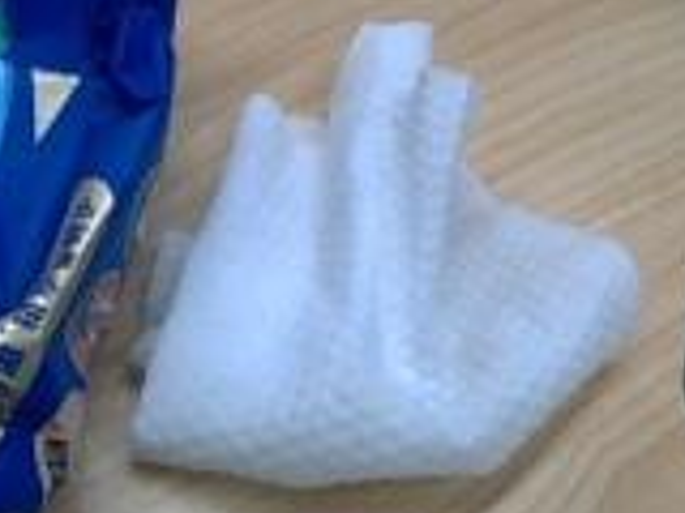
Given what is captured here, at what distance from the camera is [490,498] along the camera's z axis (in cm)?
16.8

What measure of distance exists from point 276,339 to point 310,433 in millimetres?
20

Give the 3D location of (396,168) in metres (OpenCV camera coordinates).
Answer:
(0.010, -0.017, 0.185)

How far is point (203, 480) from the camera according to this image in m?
0.16

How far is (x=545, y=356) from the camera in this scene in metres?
0.17

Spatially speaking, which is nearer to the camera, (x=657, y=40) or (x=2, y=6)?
(x=2, y=6)

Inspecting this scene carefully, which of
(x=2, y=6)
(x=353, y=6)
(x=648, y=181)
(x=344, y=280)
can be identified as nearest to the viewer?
(x=344, y=280)

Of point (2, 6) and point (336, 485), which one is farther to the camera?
point (2, 6)

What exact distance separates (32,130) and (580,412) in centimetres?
11.6

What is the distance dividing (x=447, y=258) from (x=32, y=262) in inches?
3.27

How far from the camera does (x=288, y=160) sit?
204 millimetres

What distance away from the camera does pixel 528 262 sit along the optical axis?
0.19m

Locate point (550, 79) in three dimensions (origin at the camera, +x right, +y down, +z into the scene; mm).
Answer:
(52, -46, 245)

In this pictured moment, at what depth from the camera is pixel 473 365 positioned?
17.0 centimetres

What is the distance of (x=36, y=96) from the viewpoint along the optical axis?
0.17m

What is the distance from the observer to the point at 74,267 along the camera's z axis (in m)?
0.14

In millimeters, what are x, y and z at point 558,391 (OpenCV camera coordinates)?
(37, 24, 169)

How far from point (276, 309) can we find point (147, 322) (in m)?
0.03

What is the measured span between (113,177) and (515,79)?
0.409ft

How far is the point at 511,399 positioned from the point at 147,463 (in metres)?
0.06

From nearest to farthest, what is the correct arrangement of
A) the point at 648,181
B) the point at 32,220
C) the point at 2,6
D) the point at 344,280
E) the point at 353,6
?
the point at 32,220 < the point at 344,280 < the point at 2,6 < the point at 648,181 < the point at 353,6

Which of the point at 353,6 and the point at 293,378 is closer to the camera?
the point at 293,378

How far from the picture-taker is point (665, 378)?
19.0 cm
